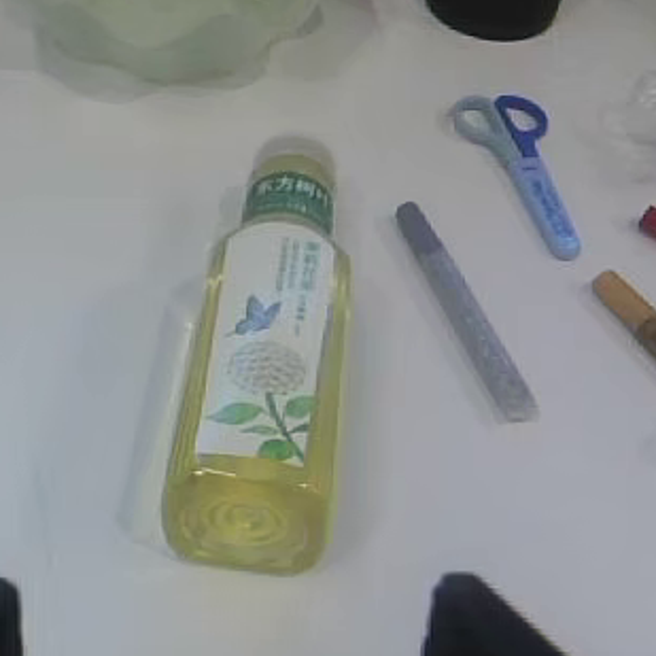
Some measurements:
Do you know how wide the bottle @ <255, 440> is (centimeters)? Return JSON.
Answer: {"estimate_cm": 5.7}
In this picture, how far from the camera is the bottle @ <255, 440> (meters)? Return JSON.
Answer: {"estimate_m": 0.356}
